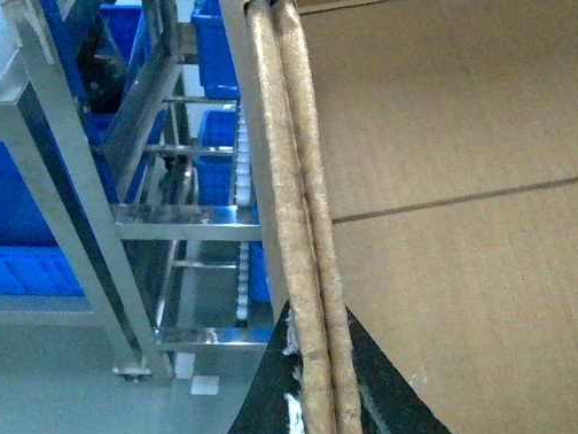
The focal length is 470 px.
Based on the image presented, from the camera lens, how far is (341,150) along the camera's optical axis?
0.28 metres

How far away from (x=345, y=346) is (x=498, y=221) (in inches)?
8.87

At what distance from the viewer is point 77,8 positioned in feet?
2.14

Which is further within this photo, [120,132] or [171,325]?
[171,325]

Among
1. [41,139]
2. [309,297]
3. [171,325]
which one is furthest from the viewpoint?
[171,325]

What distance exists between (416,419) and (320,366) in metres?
0.01

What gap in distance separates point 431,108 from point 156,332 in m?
0.82

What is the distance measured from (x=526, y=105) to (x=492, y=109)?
2.3 cm

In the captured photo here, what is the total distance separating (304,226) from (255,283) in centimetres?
99.5

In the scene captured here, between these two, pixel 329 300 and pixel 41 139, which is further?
pixel 41 139

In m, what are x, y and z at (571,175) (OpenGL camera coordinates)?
(0.169, 0.025, -0.282)

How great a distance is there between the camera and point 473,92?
29.4cm

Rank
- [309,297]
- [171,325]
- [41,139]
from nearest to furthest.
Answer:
[309,297] < [41,139] < [171,325]

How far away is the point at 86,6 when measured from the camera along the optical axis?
2.245 feet

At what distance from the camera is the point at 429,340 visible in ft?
0.82

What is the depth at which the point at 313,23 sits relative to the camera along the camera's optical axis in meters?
0.30

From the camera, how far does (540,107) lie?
0.963 feet

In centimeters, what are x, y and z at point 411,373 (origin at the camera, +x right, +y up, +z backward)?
(6.3, -8.2, -24.3)

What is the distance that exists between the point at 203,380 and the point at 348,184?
104.4 centimetres

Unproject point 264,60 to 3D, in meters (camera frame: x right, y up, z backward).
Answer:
(-0.004, 0.025, -0.074)

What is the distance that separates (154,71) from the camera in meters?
1.00

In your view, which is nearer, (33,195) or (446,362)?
(446,362)

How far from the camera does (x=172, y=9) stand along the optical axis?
105.2 centimetres
